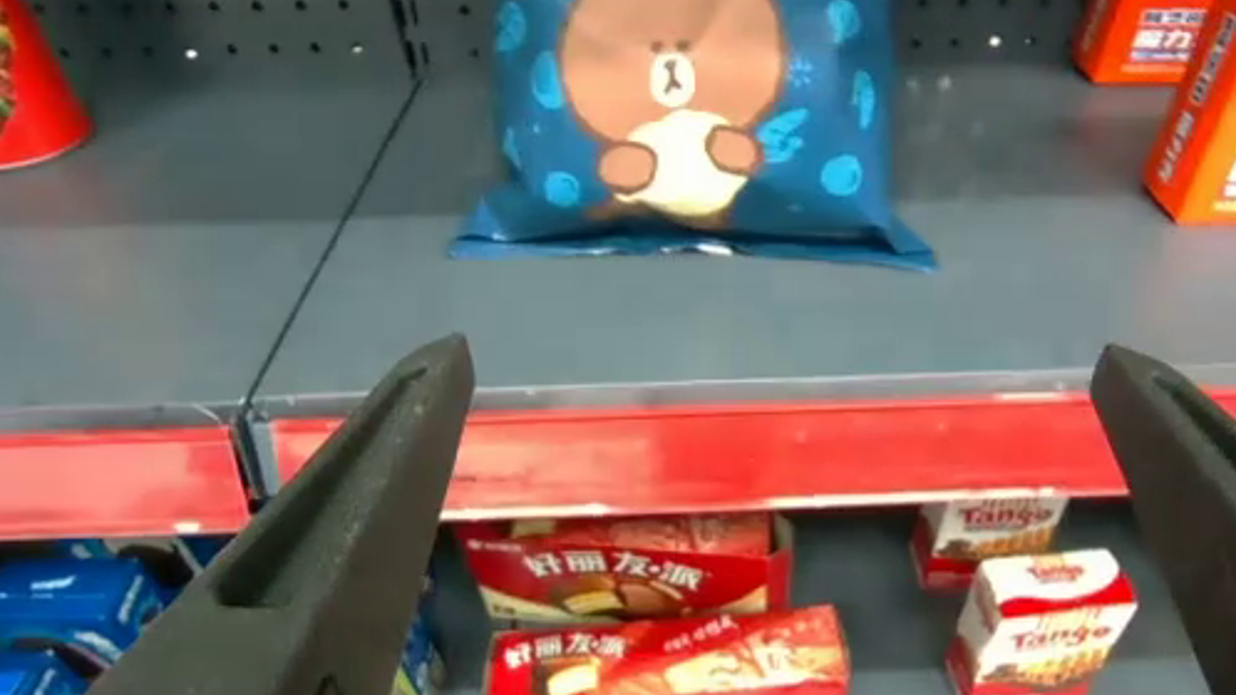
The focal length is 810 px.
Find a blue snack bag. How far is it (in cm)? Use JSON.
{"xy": [698, 53], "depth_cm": 30.5}
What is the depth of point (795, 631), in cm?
54.3
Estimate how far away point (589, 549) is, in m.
0.60
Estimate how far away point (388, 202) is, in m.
0.40
